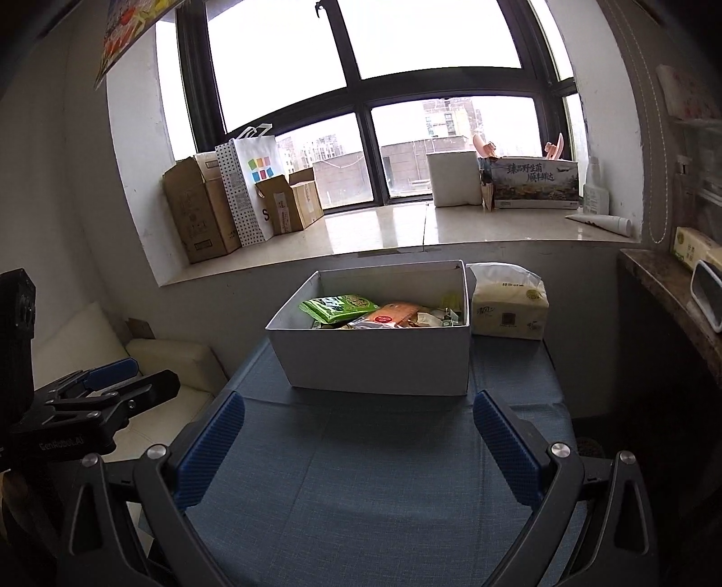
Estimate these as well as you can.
**Say the depth of pixel 166,119. Give it in meters. Leave out the unit.**
0.744

**Which of pixel 260,472 and pixel 492,420 is the camera farther from?**
pixel 260,472

**distance from pixel 166,119 to pixel 331,375? Give it in meters. Leave out the unit.**
1.226

**what depth is pixel 331,375 at
Give it in meters. Leave out the unit.**
0.407

**Depth reading at pixel 289,419? Give it in meters. Leave out the unit.**
0.390

**Is pixel 359,447 in front of pixel 543,169, as seen from the camera?**
yes

**Estimate, in the real 3D scene, the distance from pixel 289,419 to pixel 492,420. Give it in meters. Leave out the unit.**
0.355

**Judging from the image, how far is pixel 260,472 from pixel 359,447? Give it in meters. Leave out the unit.**
0.140

